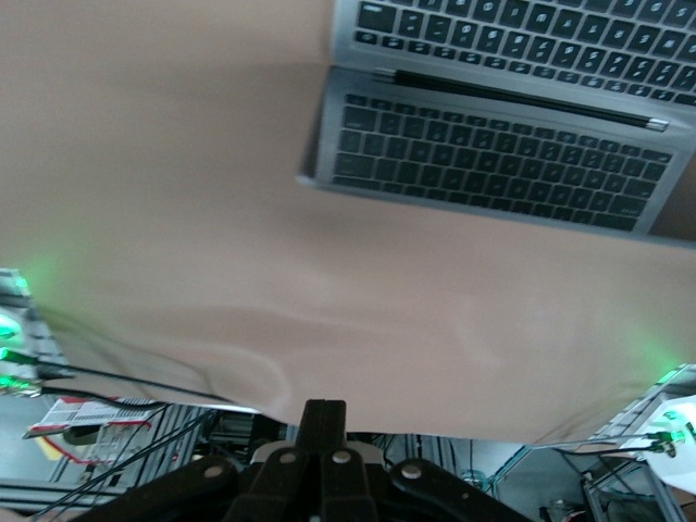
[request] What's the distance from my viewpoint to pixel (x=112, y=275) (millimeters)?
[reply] Pixel (x=112, y=275) sits about 462 mm away.
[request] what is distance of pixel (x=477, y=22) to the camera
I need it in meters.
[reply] 0.290 m.
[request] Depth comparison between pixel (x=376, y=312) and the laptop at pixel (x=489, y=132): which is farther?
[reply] Pixel (x=376, y=312), by depth.
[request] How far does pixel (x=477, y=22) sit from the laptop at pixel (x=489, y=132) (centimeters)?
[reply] Roughly 8.4 cm.
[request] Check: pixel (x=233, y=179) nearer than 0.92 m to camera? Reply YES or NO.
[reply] YES
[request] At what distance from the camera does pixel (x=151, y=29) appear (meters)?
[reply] Roughly 0.298 m from the viewpoint.
